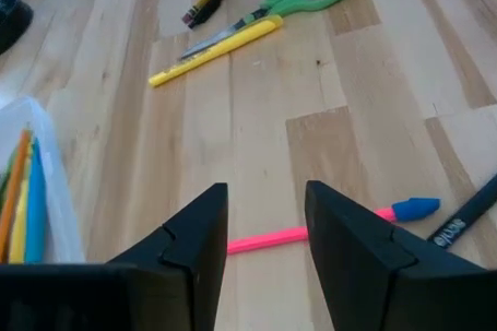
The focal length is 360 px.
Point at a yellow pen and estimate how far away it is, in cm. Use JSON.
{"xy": [267, 24], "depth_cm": 32.2}
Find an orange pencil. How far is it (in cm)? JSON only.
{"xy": [19, 163], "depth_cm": 32.7}
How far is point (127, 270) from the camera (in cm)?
3.6
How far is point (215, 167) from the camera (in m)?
0.269
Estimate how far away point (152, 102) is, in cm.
33.5
